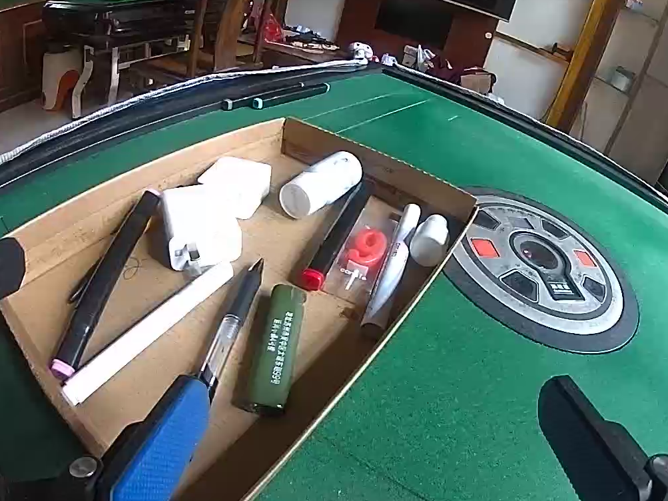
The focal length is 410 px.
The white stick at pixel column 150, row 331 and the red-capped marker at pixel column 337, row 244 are thirteen centimetres apart.
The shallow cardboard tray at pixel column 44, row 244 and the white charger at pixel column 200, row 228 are eleven centimetres apart.
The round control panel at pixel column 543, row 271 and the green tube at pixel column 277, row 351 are twenty-five centimetres apart.
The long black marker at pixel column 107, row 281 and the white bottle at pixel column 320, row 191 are sixteen centimetres apart.
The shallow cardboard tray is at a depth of twenty centimetres.
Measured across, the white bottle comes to three centimetres.
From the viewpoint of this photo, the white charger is twenty-three centimetres away.
